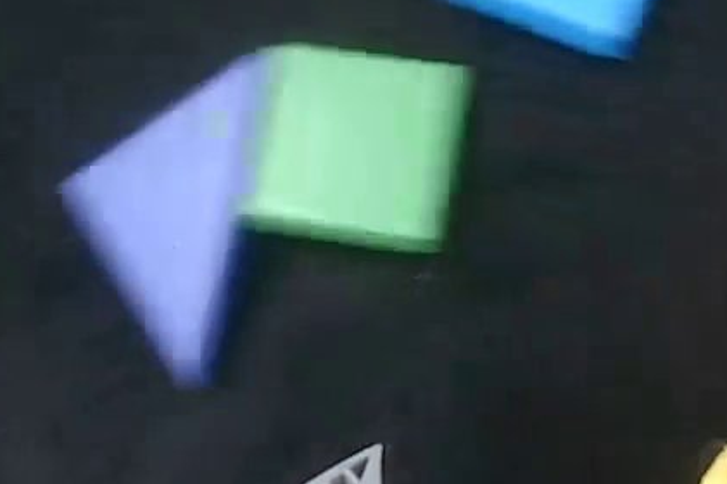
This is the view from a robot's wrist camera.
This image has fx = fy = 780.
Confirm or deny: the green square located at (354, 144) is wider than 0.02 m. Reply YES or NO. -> YES
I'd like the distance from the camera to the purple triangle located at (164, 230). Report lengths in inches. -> 6.2 in
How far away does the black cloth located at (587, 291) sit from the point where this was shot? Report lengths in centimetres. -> 15.5 cm
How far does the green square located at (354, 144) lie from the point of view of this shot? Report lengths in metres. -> 0.152 m
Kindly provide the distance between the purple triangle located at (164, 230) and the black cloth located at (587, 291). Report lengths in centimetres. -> 8.5 cm
